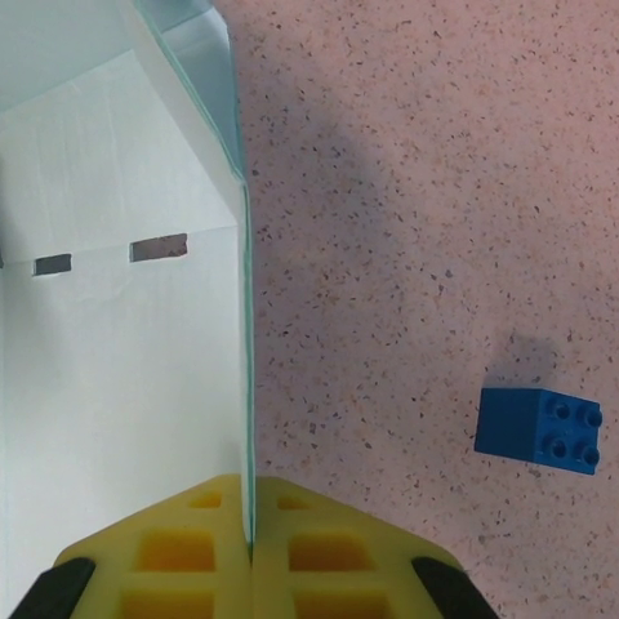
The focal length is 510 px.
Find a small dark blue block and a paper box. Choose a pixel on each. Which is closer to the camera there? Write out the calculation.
Small dark blue block: at (539, 426), depth ≈ 21.2 cm
Paper box: at (68, 399), depth ≈ 15.8 cm
Compare the depths: 15.8 < 21.2
Closer to the camera: paper box
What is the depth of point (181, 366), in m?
0.125
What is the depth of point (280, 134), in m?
0.245
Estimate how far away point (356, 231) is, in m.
0.247
